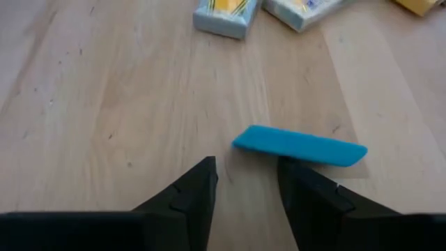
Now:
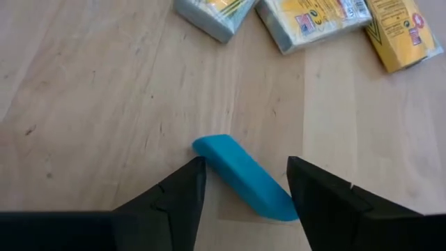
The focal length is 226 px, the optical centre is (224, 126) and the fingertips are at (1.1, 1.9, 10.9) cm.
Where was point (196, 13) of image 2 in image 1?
[212, 22]
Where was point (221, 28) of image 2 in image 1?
[235, 26]
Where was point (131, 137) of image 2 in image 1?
[183, 125]
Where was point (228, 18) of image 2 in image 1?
[239, 16]
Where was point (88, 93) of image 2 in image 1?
[146, 101]
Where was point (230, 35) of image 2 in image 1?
[244, 29]
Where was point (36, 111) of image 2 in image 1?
[112, 121]
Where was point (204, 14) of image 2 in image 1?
[218, 20]
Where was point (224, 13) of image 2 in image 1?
[234, 14]
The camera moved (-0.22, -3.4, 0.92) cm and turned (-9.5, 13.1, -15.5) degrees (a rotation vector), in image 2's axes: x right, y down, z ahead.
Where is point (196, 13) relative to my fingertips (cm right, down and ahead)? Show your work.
Match in image 1: (212, 22)
Lens distortion: small
Without the rotation = (212, 22) rotated by (9.5, -13.1, 15.5) degrees = (193, -38)
Shift in y = -38 − 13 = -51 px
Pixels from centre = -38 − 126 = -164 px
Depth = (focal length × move down − pixels from centre × move ahead) ÷ shift = (226 × (-3.4) − (-164) × 0.92) ÷ (-51) = (-768.4 − (-150.88)) ÷ (-51) = -617.52 ÷ (-51) = 12.1 cm
Right of the camera = (x − centre x) × depth ÷ focal length = (196 − 224) × 12.1 ÷ 226 = -1.5 cm
Down from the camera = (y − centre y) × depth ÷ focal length = (13 − 126) × 12.1 ÷ 226 = -6.0 cm
Offset = (right, down, depth) − fingertips = (-1.5, -6.0, 12.1) − (1.1, 1.9, 10.9) = (-2.6, -7.9, 1.2) cm
Between the fingers? no
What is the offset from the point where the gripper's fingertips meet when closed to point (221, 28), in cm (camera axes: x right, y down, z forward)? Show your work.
Match in image 1: (235, 26)
Lens distortion: small
Without the rotation = (235, 26) rotated by (9.5, -13.1, 15.5) degrees = (217, -22)
Shift in y = -22 − 28 = -50 px
Pixels from centre = -22 − 126 = -148 px
Depth = (focal length × move down − pixels from centre × move ahead) ÷ shift = (226 × (-3.4) − (-148) × 0.92) ÷ (-50) = (-768.4 − (-136.16)) ÷ (-50) = -632.24 ÷ (-50) = 12.6 cm
Right of the camera = (x − centre x) × depth ÷ focal length = (221 − 224) × 12.6 ÷ 226 = -0.2 cm
Down from the camera = (y − centre y) × depth ÷ focal length = (28 − 126) × 12.6 ÷ 226 = -5.5 cm
Offset = (right, down, depth) − fingertips = (-0.2, -5.5, 12.6) − (1.1, 1.9, 10.9) = (-1.3, -7.4, 1.7) cm
Between the fingers? no
